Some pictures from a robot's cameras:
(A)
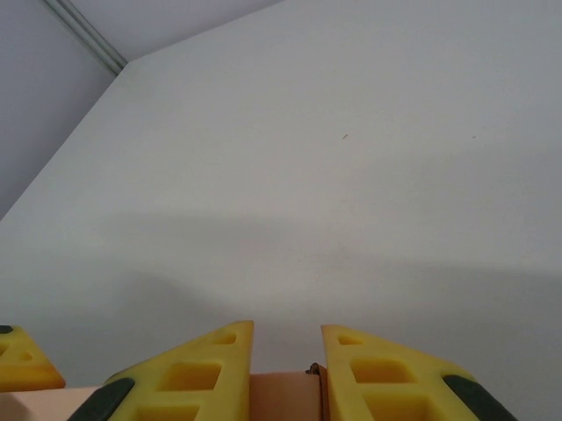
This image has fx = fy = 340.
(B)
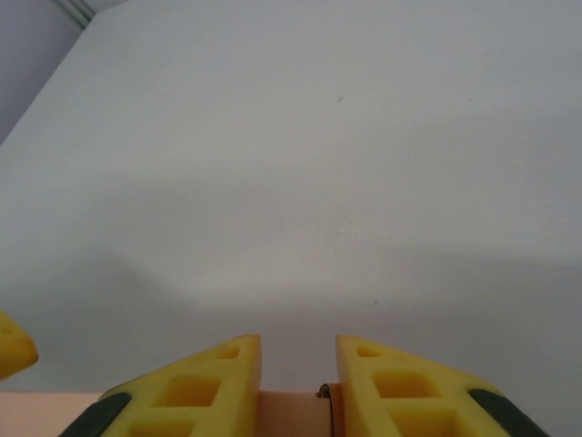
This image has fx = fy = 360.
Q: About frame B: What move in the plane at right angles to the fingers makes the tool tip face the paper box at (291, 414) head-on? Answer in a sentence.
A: For the TCP to aim directly at the paper box at (291, 414), the required in-plane correction is 0.1 inches to the left and 0.2 inches down.
